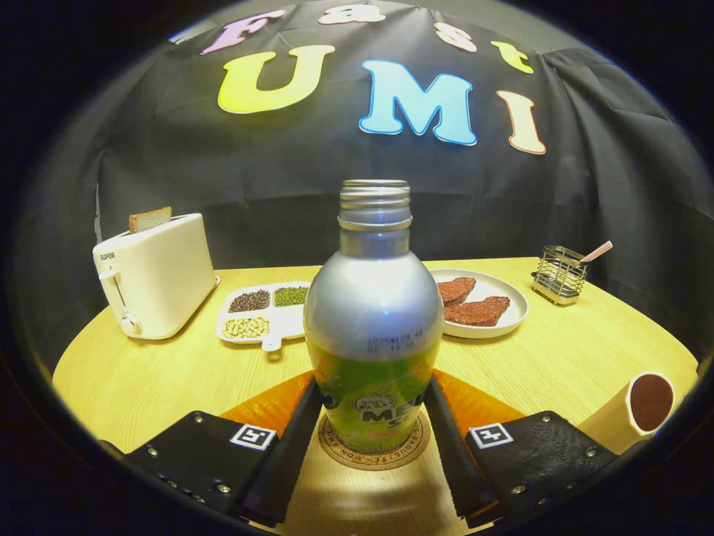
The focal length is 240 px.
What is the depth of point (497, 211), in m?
0.640
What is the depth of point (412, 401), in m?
0.106
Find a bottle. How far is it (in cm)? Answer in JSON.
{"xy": [372, 304], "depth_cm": 8.2}
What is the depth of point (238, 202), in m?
0.475
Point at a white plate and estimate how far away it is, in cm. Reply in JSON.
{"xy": [491, 287], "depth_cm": 41.5}
